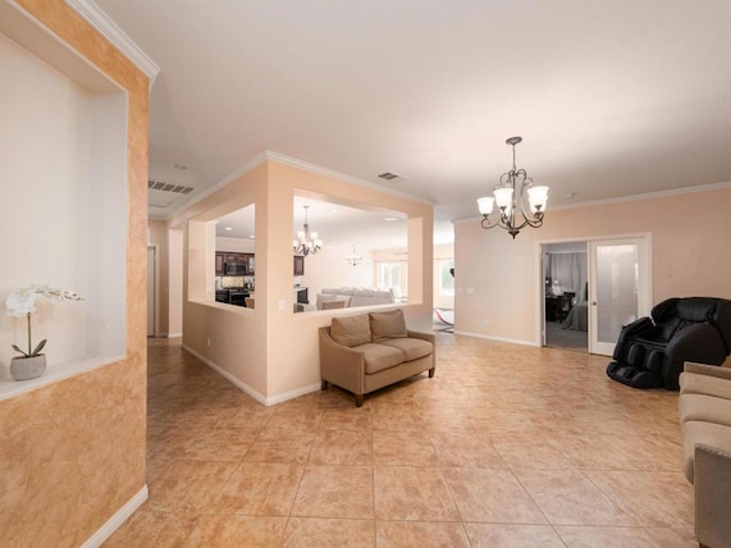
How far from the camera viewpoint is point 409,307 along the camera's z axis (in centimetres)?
479

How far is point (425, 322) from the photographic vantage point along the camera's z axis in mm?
5018

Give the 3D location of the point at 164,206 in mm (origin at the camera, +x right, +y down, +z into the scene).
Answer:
(-3686, -1228, 5530)

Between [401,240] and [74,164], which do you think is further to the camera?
[401,240]

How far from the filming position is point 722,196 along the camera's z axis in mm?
4300

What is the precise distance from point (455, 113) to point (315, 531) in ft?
9.52

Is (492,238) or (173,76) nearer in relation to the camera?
(173,76)

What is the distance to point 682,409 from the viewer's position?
7.28 ft

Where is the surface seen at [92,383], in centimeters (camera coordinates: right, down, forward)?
(-132, 53, 145)

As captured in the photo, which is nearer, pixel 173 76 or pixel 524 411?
pixel 173 76

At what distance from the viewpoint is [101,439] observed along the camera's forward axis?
4.90 feet

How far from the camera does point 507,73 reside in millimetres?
1956

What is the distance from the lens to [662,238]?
4694 millimetres

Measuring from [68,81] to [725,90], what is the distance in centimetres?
406

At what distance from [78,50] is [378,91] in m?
1.63

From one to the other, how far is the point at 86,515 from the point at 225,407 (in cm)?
168

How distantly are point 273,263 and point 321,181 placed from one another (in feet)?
3.80

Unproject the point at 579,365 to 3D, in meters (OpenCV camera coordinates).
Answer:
(3.18, 1.37, 4.68)

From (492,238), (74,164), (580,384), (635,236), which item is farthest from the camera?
(492,238)

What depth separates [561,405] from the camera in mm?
3264

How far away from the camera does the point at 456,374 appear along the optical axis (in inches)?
167

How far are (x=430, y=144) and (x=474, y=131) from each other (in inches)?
16.3

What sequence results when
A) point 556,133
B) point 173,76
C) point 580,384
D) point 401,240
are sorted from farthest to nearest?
1. point 401,240
2. point 580,384
3. point 556,133
4. point 173,76
